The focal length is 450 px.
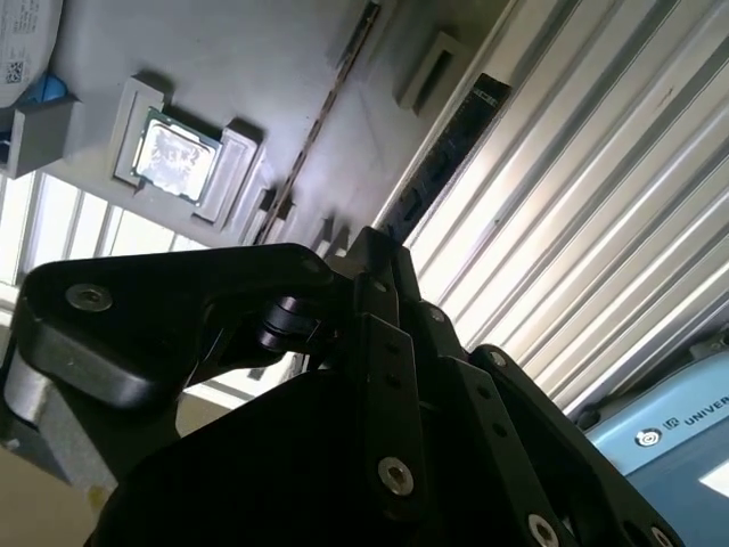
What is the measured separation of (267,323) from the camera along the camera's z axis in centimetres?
10.3

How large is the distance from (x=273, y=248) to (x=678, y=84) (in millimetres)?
228

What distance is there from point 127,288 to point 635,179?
260 millimetres

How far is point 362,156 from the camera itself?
0.23 meters

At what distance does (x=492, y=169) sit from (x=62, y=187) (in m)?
0.24

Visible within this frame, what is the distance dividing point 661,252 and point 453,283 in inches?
4.92

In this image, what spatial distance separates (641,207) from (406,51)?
0.16m

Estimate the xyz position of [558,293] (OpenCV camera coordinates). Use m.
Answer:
(0.123, 0.013, 0.283)

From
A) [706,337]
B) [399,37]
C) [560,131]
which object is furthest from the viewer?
[706,337]

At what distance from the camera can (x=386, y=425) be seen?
0.228 ft

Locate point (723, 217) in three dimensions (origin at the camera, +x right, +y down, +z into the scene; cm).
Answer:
(20.8, -3.2, 25.7)

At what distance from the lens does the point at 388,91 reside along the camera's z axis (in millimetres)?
217

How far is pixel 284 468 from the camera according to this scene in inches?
2.61

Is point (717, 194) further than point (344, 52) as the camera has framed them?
Yes

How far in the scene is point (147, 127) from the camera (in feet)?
0.70

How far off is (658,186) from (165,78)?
0.27 meters

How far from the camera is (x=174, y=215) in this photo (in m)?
0.25

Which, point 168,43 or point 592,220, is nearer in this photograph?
point 168,43

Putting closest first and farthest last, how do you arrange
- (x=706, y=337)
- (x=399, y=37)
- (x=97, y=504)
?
(x=97, y=504)
(x=399, y=37)
(x=706, y=337)

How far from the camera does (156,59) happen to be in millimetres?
209

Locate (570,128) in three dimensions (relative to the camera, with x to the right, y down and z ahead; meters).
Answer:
(0.107, -0.075, 0.232)

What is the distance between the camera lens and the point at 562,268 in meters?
0.27

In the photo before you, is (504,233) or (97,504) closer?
(97,504)
